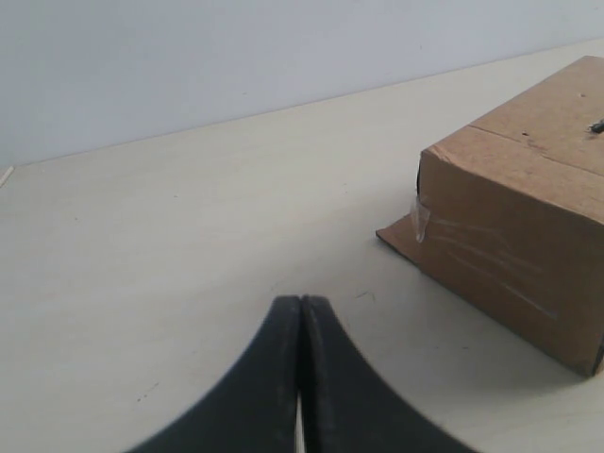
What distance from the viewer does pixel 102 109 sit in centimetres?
64.0

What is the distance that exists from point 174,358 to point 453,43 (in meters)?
0.550

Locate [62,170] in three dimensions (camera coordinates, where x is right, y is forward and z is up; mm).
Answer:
(-324, 639, 48)

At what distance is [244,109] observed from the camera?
2.191 ft

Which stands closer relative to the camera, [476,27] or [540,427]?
[540,427]

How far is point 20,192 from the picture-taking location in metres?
0.606

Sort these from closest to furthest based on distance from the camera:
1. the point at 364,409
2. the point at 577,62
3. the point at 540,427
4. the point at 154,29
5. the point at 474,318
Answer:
the point at 364,409 → the point at 540,427 → the point at 474,318 → the point at 577,62 → the point at 154,29

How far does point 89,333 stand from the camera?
37.7 centimetres

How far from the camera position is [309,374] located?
90mm

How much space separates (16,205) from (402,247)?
480mm

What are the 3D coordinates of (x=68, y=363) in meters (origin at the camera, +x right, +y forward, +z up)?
(-0.175, 0.355, -0.120)

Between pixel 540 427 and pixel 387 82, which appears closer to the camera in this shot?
pixel 540 427

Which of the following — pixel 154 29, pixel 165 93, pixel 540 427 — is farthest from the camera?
pixel 165 93

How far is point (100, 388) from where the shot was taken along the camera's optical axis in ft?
1.088

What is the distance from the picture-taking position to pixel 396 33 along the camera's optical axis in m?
0.632

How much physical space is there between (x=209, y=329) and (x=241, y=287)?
0.046 metres

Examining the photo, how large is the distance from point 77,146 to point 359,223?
1.495 feet

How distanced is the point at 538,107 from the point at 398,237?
142mm

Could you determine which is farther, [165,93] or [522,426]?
[165,93]

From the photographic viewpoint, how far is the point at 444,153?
11.79 inches

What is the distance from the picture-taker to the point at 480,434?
0.258 meters

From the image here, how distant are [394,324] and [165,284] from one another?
0.202m

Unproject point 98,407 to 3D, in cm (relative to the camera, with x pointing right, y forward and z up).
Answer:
(-13.7, 31.9, -13.7)
